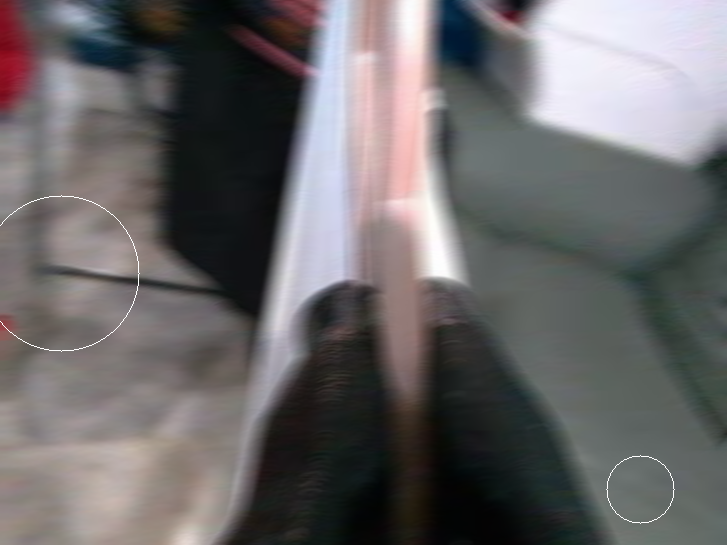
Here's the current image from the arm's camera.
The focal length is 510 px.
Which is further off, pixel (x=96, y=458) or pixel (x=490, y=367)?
pixel (x=96, y=458)

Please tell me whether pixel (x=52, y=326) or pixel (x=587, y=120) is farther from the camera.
pixel (x=52, y=326)

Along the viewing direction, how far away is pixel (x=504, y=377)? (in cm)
6.5

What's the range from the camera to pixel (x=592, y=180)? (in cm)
80.6

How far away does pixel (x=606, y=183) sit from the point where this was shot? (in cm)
80.6

